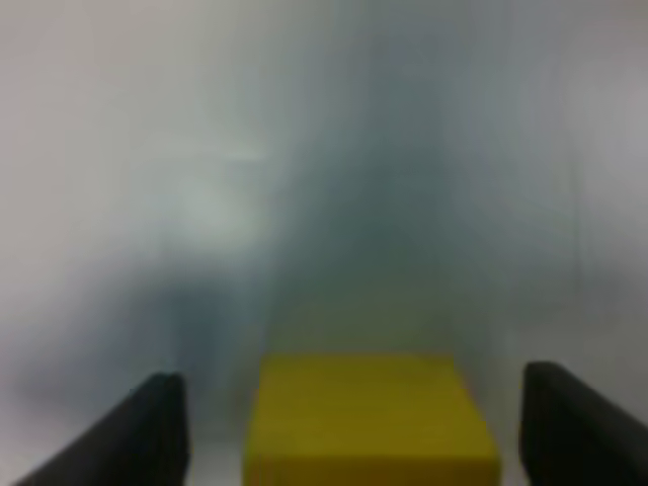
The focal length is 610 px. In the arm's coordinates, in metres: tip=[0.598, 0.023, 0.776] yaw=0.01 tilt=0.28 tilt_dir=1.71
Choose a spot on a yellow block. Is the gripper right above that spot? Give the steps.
Yellow block: at (370, 420)
Where the gripper would land: (338, 397)
Error right in the picture: about 0.005 m
Error up in the picture: about 0.002 m
Picture right, in the arm's axes = (cos(yaw), sin(yaw)) = (cos(0.01), sin(0.01)) = (1.000, 0.010)
Picture up, in the arm's axes = (-sin(yaw), cos(yaw)) = (-0.010, 1.000)
Move = error right * picture right + error up * picture up = 0.005 * (1.000, 0.010) + 0.002 * (-0.010, 1.000) = (0.005, 0.002) m
New position = tip + move = (0.598, 0.023) + (0.005, 0.002) = (0.603, 0.025) m
Distance to move = sqrt(0.005^2 + 0.002^2) = 0.005 m
Lined up (within 0.02 m)? 0.005 < 0.02, so yes
